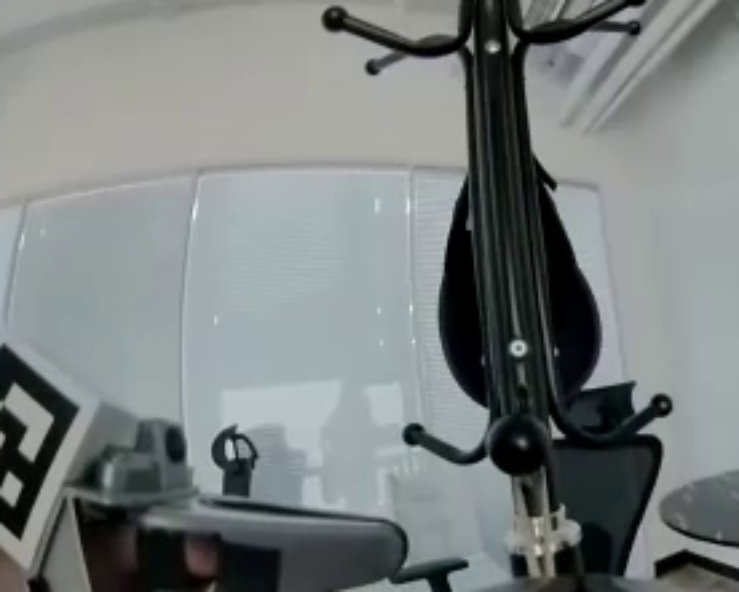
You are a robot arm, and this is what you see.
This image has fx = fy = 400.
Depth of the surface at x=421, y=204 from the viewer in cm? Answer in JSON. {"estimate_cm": 213}
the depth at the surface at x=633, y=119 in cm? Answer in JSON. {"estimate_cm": 217}
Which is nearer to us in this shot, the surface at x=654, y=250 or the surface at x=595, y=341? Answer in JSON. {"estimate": "surface at x=595, y=341"}
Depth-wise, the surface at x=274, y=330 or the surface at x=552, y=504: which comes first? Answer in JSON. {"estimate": "surface at x=552, y=504"}
